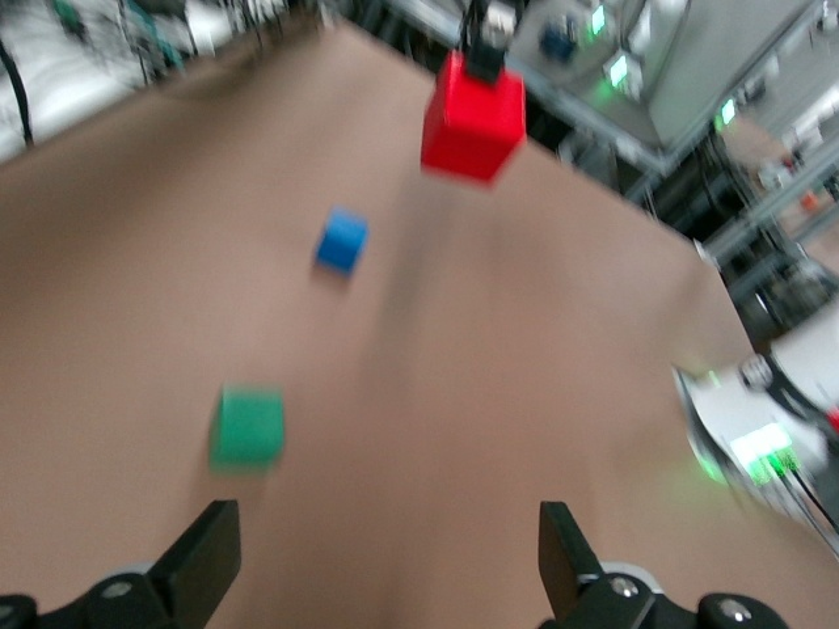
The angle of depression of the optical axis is 40°.
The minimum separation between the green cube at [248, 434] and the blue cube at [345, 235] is 224 mm.
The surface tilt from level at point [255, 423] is 2°.
